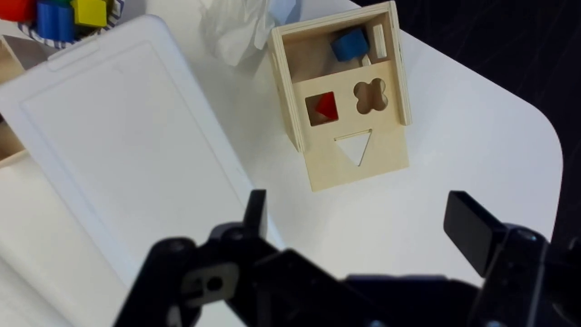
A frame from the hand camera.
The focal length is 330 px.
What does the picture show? It shows a wooden shape-sorter toy, a white panel and some coloured blocks on a white table, seen from above a black gripper.
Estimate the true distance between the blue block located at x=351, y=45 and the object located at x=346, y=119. ~4.4 inches.
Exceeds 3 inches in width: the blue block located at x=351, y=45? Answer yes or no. No.
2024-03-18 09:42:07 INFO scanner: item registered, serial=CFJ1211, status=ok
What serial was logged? CFJ1211
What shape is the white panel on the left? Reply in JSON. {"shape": "rectangle"}
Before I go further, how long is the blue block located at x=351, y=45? ~1.9 inches.
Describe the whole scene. A white table with a rounded edge holds a wooden shape-sorter box with a blue block and a red piece visible inside. To the left lies a large white rectangular panel, with colourful blocks near the top corner and a crumpled white, tissue-like item beside the box. Dark gripper parts fill the bottom of the view.
